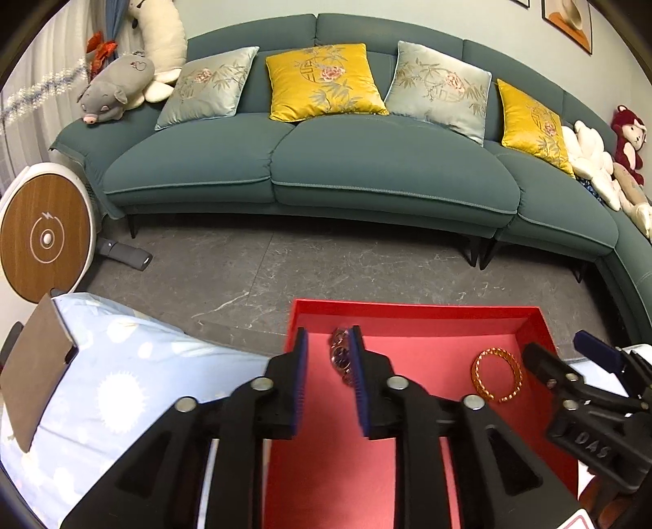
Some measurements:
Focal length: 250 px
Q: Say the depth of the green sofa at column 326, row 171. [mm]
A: Approximately 568 mm.
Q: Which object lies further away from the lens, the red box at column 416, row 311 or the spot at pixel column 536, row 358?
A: The red box at column 416, row 311, by depth.
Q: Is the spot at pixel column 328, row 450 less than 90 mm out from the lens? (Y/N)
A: N
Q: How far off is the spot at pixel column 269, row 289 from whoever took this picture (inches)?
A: 29.2 in from the camera.
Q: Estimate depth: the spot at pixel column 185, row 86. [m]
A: It's 0.710 m away.
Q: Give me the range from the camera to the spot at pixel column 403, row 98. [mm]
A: Around 747 mm.
